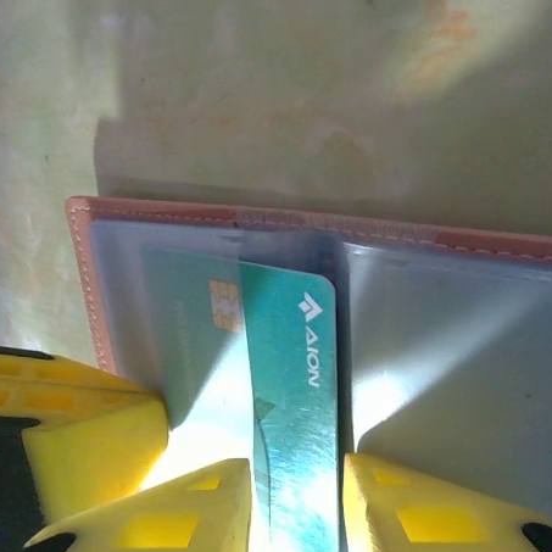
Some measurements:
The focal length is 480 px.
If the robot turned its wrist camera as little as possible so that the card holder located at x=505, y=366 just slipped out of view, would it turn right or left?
left
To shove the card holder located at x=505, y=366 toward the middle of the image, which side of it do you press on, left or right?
right
